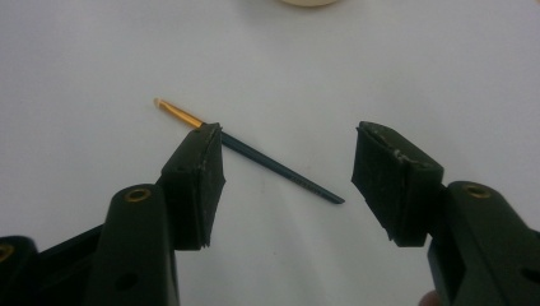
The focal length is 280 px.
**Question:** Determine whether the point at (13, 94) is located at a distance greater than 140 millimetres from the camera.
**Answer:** Yes.

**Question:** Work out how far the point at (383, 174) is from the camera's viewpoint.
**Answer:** In this image, the depth of the point at (383, 174) is roughly 84 millimetres.

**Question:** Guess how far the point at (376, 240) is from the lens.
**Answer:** The point at (376, 240) has a depth from the camera of 177 millimetres.

